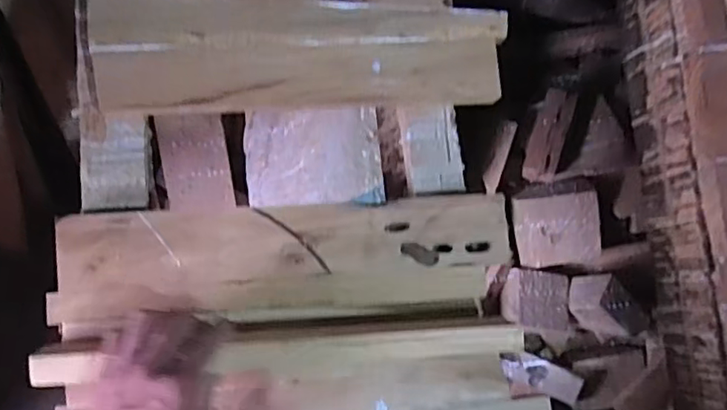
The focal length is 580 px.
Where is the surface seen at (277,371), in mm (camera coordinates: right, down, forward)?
(-79, 148, 496)

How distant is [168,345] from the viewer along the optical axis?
1.297ft

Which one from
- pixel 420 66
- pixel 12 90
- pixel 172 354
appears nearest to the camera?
pixel 172 354

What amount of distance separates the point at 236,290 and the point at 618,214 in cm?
94.6

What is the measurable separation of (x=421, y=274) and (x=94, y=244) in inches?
11.63

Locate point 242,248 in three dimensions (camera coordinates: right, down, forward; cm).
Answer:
(-11.1, 4.0, 50.6)

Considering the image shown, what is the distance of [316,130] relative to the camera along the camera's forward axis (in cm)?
99.0

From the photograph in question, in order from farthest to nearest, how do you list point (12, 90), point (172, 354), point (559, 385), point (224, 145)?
point (559, 385), point (224, 145), point (12, 90), point (172, 354)

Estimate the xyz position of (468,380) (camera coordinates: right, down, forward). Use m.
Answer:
(0.093, 0.162, 0.532)

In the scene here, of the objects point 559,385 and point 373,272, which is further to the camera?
point 559,385

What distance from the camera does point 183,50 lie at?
53.0 centimetres

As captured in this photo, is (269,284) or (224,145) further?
(224,145)

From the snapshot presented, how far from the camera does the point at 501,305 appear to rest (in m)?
1.258

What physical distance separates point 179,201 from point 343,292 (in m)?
0.630

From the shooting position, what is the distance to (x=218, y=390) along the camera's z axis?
1.572 feet

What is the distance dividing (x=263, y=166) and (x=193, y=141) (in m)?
0.149

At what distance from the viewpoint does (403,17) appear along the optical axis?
58.4 cm

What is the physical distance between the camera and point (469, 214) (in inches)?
22.18

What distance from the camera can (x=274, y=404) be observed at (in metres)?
0.490

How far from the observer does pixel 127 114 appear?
0.518 meters

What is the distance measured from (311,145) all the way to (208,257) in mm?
517

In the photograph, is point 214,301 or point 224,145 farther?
point 224,145

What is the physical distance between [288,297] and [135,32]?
0.280m
